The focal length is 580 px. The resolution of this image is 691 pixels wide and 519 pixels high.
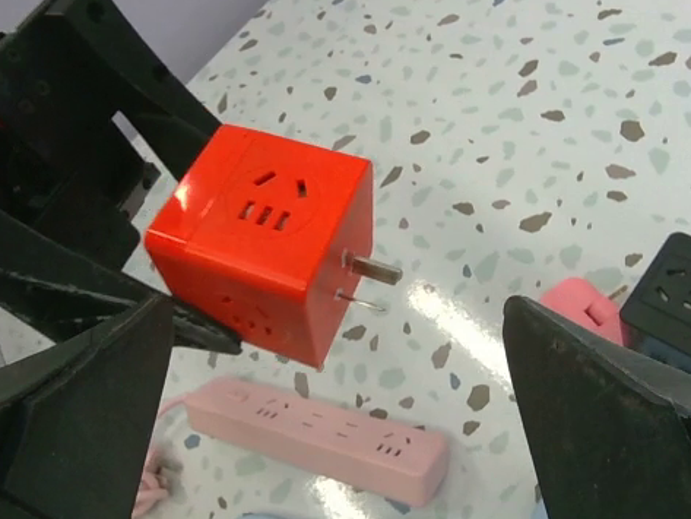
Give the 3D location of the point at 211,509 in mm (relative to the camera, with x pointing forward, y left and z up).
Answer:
(446, 104, -192)

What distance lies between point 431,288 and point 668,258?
0.598ft

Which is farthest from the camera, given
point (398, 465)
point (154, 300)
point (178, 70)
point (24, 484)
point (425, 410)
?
point (178, 70)

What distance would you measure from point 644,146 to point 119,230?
0.373 m

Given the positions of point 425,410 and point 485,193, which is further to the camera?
point 485,193

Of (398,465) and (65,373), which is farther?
(398,465)

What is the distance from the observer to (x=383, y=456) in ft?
1.192

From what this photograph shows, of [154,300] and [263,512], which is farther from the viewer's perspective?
[263,512]

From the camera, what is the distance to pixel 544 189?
44.5cm

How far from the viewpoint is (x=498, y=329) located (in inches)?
16.23

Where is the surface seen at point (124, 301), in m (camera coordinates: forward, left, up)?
(0.200, 0.077, -0.015)

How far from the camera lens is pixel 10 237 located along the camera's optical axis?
0.188 m

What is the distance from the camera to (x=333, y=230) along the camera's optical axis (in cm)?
18.0

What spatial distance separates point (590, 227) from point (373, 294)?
17.2cm

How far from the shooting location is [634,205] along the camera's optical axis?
0.409m

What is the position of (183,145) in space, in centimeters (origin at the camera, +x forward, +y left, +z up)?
(23.5, 6.7, 4.7)

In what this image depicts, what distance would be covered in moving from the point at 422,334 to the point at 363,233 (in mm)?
244

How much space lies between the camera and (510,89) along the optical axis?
1.644ft

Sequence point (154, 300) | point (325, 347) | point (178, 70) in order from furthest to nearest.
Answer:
point (178, 70) → point (325, 347) → point (154, 300)

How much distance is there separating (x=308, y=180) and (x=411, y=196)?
314mm

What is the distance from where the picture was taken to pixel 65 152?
22.4cm

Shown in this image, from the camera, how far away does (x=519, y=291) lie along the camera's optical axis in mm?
418

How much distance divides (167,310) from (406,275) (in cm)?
33.0
